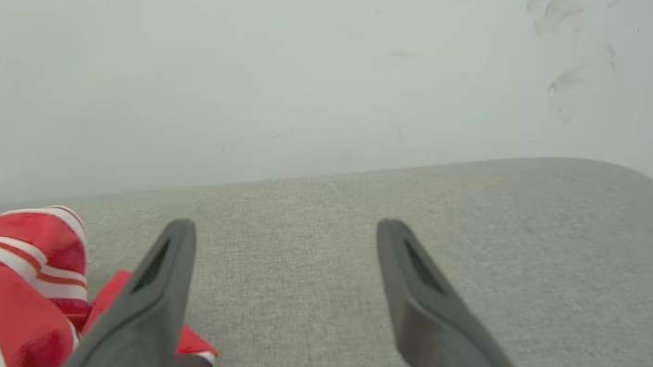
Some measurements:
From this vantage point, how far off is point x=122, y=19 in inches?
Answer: 20.7 inches
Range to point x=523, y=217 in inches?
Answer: 13.9 inches
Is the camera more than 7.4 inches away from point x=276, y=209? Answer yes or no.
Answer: yes
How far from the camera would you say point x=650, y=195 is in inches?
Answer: 15.5 inches
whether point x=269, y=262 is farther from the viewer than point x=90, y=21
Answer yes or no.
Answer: no
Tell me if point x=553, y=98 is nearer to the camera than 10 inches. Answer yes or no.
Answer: no
